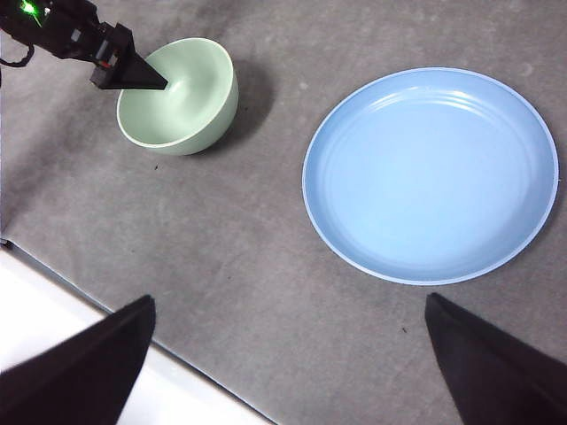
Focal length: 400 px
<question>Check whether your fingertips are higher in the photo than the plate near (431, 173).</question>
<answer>No.</answer>
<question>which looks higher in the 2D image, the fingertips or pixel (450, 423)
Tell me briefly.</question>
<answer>The fingertips are higher in the 2D image.</answer>
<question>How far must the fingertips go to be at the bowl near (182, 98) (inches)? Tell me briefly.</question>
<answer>The fingertips are 15.7 inches from the bowl.</answer>
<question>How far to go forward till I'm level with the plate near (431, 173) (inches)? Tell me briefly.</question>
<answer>About 9.2 inches, forward only.</answer>
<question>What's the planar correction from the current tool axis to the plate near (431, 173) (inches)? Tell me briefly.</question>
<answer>It's 4.8 inches right and 0.9 inches down.</answer>
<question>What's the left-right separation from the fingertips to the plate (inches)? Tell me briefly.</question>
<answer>4.8 inches right.</answer>
